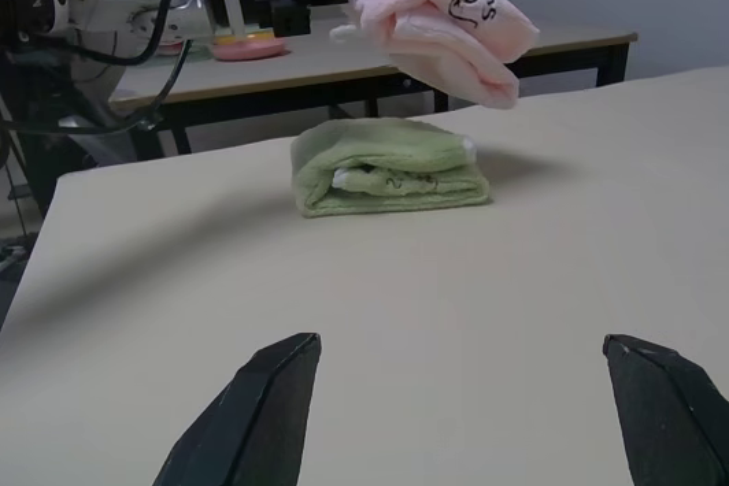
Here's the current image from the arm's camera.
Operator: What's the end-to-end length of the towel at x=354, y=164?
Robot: 156 mm
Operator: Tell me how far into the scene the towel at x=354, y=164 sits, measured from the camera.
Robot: 457 mm
